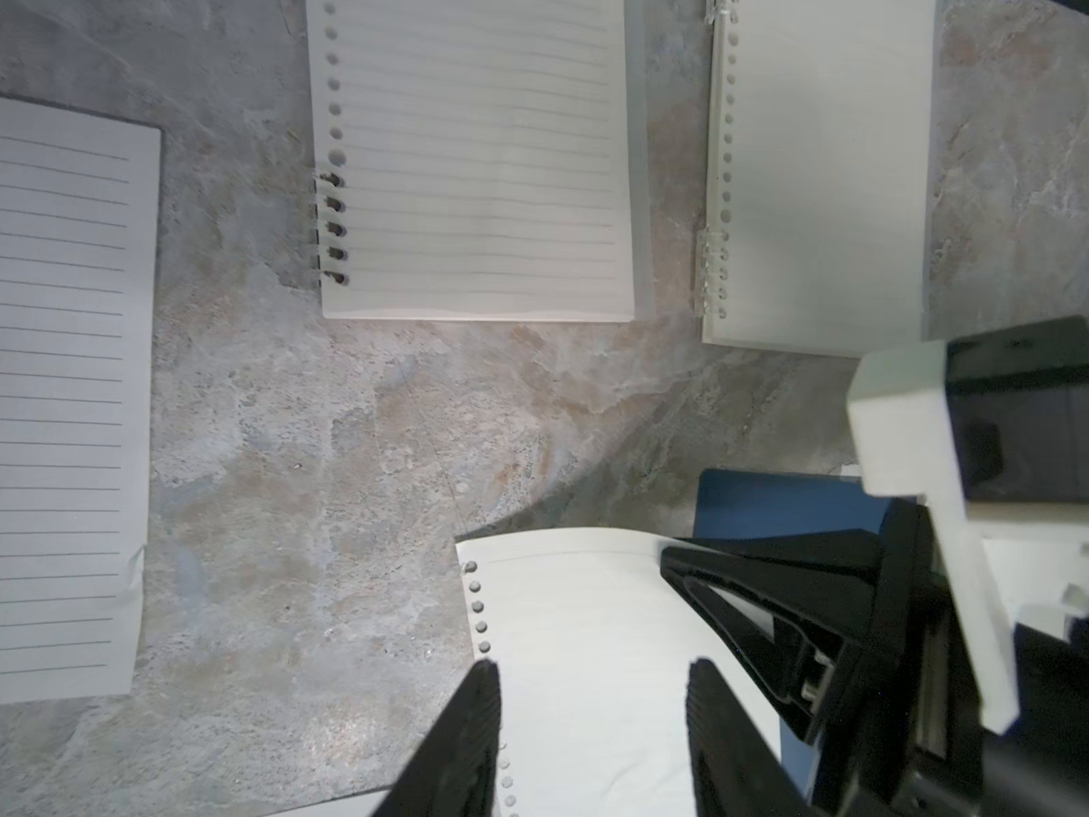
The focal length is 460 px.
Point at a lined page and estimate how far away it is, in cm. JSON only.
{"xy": [53, 177], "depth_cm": 17.9}
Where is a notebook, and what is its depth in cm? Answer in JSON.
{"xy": [820, 94], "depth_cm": 26.1}
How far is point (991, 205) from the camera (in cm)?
30.0
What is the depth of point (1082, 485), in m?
0.09
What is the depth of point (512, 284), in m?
0.22
